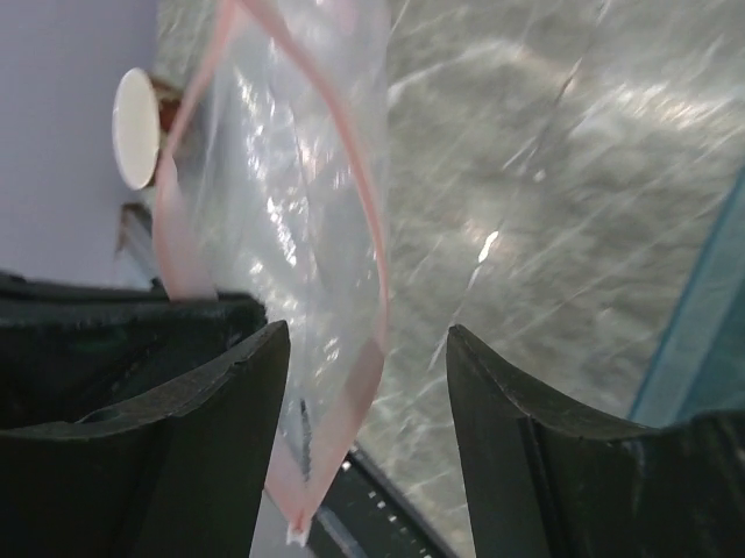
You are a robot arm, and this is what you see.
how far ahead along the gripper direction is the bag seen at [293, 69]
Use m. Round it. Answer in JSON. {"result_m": 0.29}
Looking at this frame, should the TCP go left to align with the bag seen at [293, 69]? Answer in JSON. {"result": true}
